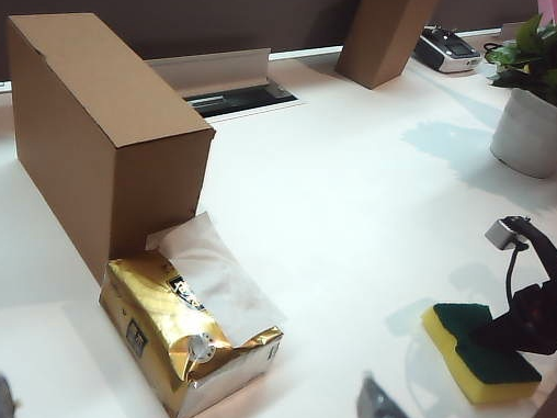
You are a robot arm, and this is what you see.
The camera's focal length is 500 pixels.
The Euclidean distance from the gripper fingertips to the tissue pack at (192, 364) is 11 in.
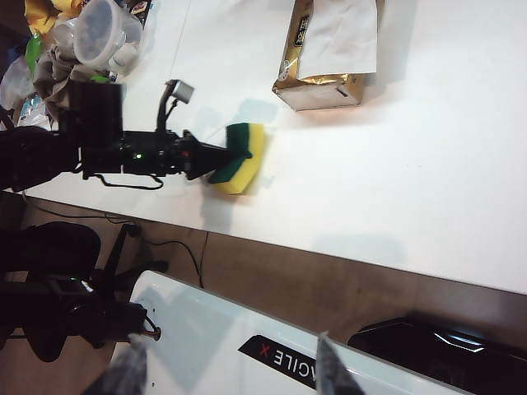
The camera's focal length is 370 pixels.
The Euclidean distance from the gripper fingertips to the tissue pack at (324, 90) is 14 in.
